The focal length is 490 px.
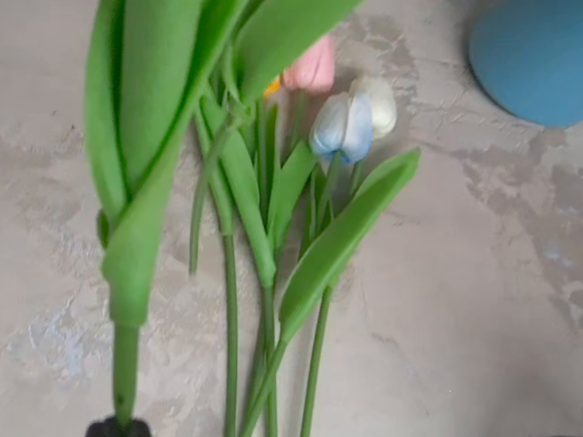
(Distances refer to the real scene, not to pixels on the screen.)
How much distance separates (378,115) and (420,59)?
3.93 inches

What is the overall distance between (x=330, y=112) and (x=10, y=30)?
0.225 m

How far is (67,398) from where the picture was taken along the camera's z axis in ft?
0.833

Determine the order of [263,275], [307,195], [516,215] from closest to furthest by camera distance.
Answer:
1. [263,275]
2. [307,195]
3. [516,215]

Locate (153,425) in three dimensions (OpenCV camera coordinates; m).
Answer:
(-0.075, 0.106, 0.270)

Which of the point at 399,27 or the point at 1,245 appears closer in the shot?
the point at 1,245

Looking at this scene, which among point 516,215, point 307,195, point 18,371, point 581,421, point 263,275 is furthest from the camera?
point 516,215

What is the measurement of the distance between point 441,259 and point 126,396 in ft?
1.027

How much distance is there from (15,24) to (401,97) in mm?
290

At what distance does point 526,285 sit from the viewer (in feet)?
1.309

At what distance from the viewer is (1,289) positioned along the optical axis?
252mm

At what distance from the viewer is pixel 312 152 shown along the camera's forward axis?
13.39 inches

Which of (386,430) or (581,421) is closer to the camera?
(386,430)

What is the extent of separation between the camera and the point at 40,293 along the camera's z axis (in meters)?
0.261

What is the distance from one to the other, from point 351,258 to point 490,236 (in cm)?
10.4

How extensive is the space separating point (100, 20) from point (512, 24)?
0.397m

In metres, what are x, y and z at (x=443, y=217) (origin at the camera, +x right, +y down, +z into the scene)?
(0.094, -0.003, 0.391)

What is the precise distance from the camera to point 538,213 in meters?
0.424

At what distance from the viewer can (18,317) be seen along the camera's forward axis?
253 mm

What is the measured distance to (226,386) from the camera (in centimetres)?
29.3

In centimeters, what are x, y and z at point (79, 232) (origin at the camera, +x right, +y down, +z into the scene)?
(-12.6, 1.0, 28.0)

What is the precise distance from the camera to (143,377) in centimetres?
27.4

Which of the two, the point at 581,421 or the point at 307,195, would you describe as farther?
the point at 581,421
